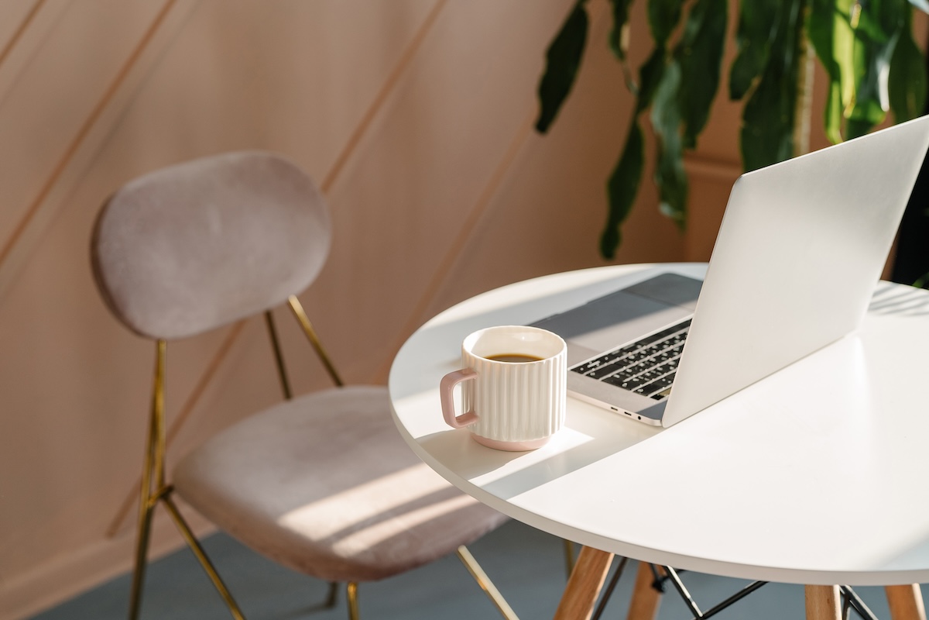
**What's the physical length of the chair seat cushion? Answer in m.**
About 0.39 meters.

**So how far away from us is the chair seat cushion in this picture? Answer in m.**
About 1.75 meters.

**What's the distance to the pink velvet chair backrest from the camera position? Answer in m.**
About 1.93 meters.

